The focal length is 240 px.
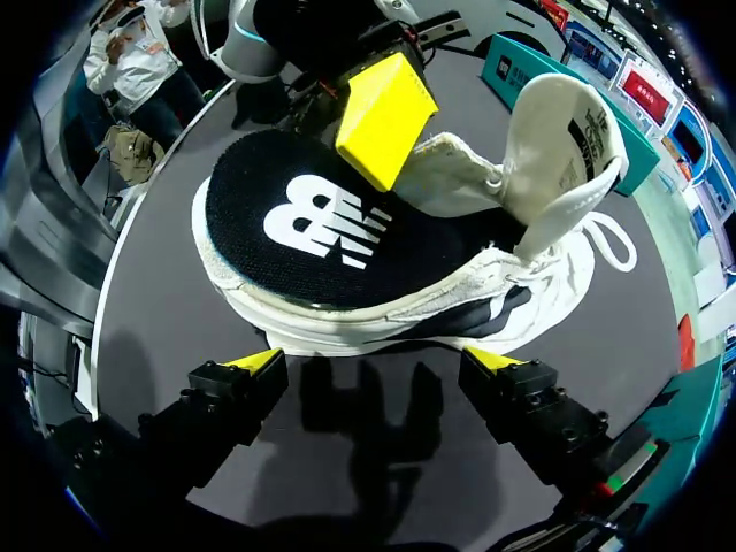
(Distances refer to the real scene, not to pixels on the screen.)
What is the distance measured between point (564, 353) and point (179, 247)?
0.400 m

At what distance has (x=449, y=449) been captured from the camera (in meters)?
0.135

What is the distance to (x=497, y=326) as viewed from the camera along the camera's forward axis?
13.2 cm

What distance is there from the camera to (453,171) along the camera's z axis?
11.2 centimetres

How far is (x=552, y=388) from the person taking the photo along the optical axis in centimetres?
5.8

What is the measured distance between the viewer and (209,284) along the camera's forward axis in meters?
0.185

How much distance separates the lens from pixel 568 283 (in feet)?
0.429

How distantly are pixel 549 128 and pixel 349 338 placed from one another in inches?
5.00

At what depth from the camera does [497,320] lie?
12.9 centimetres

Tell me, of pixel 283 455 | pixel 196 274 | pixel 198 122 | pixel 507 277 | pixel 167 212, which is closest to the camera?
pixel 507 277

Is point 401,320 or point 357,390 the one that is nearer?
point 401,320

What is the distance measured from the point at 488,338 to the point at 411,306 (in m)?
0.089

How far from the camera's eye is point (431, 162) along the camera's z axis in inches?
4.25

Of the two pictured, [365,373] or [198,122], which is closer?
[365,373]

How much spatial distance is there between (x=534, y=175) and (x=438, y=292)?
0.234ft

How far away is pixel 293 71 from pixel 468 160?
53.9 centimetres

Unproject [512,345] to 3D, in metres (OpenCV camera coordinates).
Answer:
(0.099, 0.058, 0.147)

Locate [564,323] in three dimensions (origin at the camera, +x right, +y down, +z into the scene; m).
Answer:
(0.185, 0.057, 0.178)

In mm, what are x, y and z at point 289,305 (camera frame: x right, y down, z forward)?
(-33, 16, 92)

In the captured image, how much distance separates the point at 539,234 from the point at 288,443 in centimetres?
19.5

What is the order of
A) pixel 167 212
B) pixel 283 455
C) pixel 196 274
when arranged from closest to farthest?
pixel 283 455
pixel 196 274
pixel 167 212

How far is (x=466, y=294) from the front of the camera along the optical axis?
0.084m
